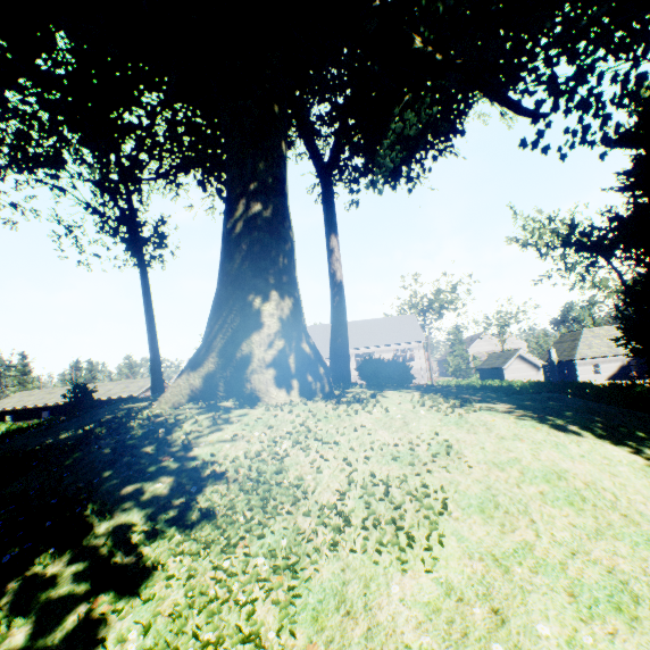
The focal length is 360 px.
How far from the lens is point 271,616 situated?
3159 millimetres

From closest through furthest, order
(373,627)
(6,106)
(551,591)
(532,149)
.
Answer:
(373,627) → (551,591) → (6,106) → (532,149)

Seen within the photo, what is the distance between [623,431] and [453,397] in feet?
11.5

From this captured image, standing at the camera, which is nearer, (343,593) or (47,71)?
(343,593)

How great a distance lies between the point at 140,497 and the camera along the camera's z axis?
5.37m

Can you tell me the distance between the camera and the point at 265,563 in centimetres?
374

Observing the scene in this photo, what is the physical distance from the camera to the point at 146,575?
3993 millimetres

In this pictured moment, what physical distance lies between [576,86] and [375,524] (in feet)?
45.4

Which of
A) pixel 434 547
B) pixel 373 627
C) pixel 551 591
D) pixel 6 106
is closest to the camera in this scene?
pixel 373 627

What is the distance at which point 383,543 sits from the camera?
3805 millimetres

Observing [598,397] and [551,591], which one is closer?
[551,591]

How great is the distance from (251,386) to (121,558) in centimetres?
455

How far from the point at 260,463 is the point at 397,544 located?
8.56 feet

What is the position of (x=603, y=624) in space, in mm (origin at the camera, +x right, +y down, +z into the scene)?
(2183, 2345, 2729)

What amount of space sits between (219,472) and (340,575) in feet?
9.07

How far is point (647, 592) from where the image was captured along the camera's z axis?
9.92ft

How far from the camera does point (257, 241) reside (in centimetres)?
925

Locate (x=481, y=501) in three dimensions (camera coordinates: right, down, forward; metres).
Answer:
(1.99, 2.26, 4.52)

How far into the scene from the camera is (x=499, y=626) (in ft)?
9.11

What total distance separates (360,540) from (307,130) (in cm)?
1633

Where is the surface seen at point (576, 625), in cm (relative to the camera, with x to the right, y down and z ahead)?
(197, 236, 273)

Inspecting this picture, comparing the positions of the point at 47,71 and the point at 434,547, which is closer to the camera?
the point at 434,547

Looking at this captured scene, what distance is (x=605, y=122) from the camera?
39.6 ft
